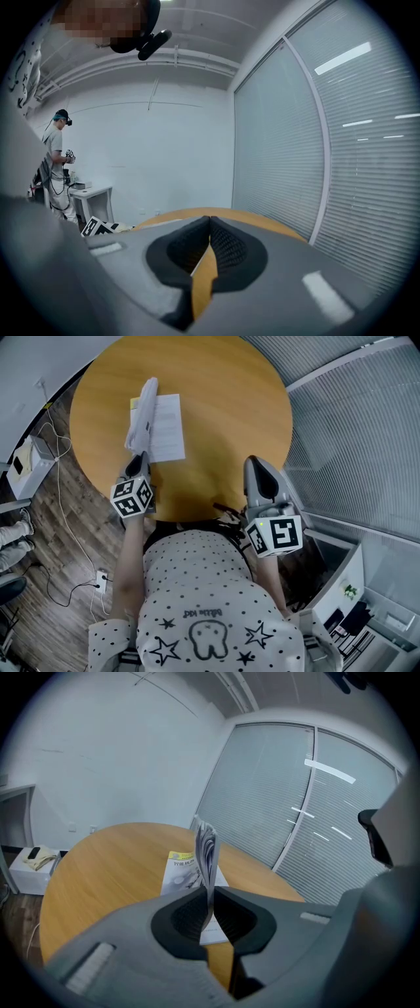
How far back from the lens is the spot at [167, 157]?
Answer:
Approximately 1.42 meters.
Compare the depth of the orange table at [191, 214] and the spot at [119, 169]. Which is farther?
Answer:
The spot at [119, 169].
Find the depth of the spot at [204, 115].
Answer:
Approximately 1.56 meters.
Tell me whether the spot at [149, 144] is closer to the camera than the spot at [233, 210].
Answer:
Nope.
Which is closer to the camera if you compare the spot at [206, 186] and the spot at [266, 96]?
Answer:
The spot at [266, 96].
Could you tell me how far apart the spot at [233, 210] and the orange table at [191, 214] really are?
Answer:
Approximately 0.39 meters.
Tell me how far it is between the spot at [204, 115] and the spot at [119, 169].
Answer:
Approximately 1.65 meters.
